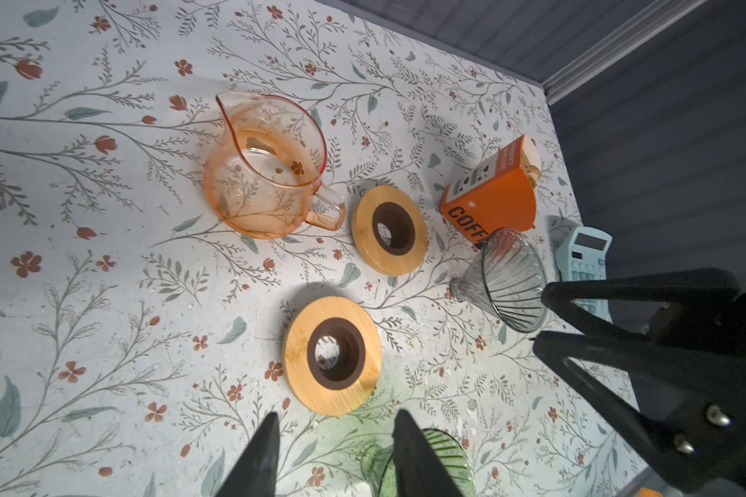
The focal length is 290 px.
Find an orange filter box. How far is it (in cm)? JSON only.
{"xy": [490, 200], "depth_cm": 36.0}
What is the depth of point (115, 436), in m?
0.21
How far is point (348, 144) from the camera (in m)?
0.37
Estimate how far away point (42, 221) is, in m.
0.22
